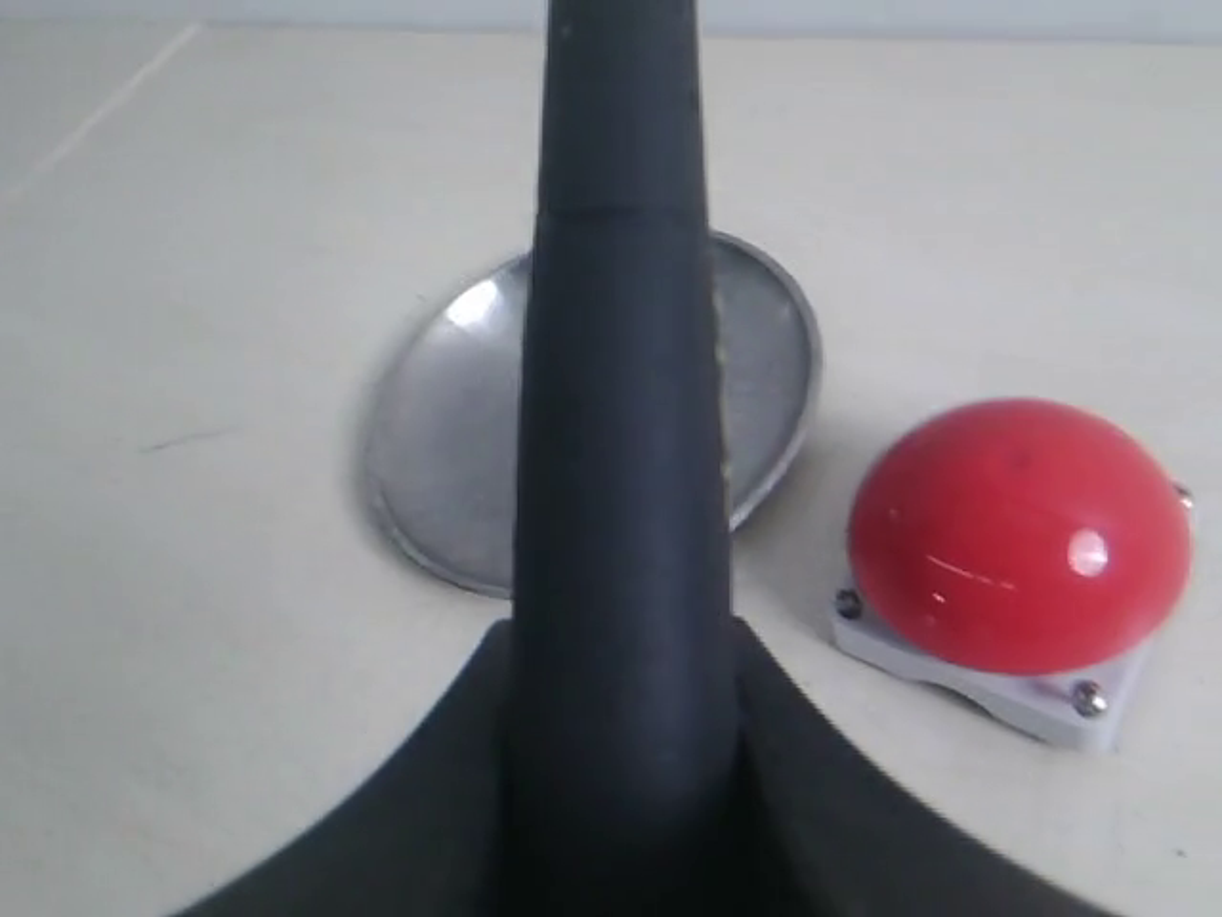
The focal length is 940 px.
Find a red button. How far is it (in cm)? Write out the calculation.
Pixel: (1020, 543)
Endpoints: (1019, 400), (1019, 673)
Apparent size = 673 - 400 = 273 px
Physical size ≈ 7.6 cm
Depth = focal length × physical size / apparent size = 940 × 7.6 / 273 = 26.2 cm
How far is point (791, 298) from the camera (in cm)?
38.9
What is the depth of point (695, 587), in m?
0.08
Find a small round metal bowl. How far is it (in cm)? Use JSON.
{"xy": [440, 469], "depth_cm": 41.3}
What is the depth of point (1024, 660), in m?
0.25
